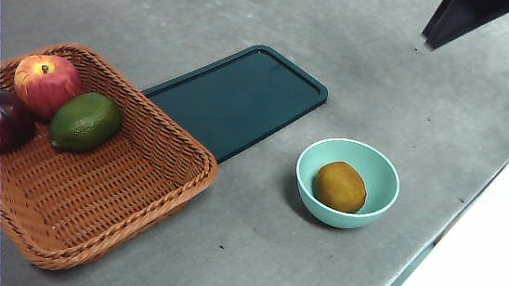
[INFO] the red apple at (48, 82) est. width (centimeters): 6.7
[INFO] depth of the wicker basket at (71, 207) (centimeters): 44.6
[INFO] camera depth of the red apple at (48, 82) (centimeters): 46.6
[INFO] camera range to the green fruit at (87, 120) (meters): 0.465
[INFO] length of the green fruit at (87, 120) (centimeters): 7.8
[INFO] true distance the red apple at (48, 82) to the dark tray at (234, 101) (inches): 9.1
